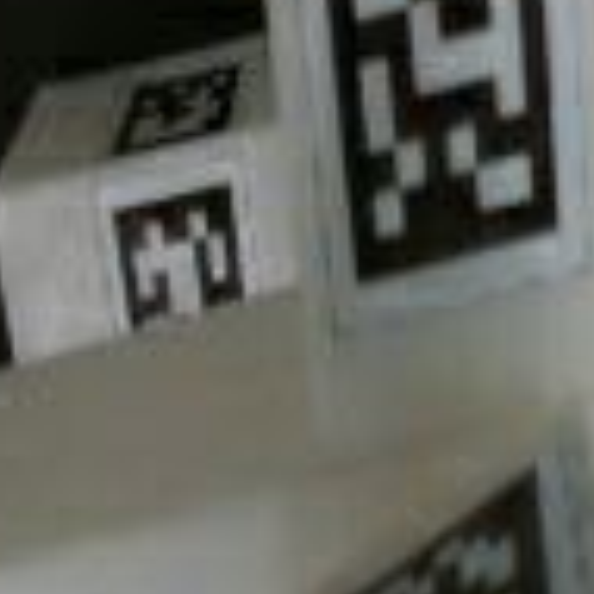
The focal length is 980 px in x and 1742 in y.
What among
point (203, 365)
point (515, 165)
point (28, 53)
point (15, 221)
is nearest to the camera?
point (515, 165)

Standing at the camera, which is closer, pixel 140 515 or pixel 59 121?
pixel 140 515

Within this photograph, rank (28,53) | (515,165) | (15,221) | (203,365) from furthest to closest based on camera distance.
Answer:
1. (28,53)
2. (15,221)
3. (203,365)
4. (515,165)

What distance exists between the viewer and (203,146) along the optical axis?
169mm

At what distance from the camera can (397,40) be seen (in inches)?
3.53

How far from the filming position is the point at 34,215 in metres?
0.17

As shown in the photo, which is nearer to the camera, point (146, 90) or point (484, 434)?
point (484, 434)

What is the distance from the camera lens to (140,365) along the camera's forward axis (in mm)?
122

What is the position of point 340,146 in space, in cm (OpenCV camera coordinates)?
(0.4, -0.8, 9.2)

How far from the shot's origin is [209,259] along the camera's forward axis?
17.2 cm

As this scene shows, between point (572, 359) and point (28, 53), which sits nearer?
point (572, 359)

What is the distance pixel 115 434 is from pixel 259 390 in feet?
0.05

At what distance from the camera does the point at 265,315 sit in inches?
4.80

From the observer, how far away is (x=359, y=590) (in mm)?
91

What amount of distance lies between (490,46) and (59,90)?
12.1 cm

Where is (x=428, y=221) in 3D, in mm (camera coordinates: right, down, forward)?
(12, -4, 93)

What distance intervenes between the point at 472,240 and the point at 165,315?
0.09 m

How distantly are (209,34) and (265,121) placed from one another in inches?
1.08

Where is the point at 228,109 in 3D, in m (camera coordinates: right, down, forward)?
(-0.012, -0.019, 0.175)

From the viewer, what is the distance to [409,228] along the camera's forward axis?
0.09 m

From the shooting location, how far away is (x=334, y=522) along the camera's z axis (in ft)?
0.33
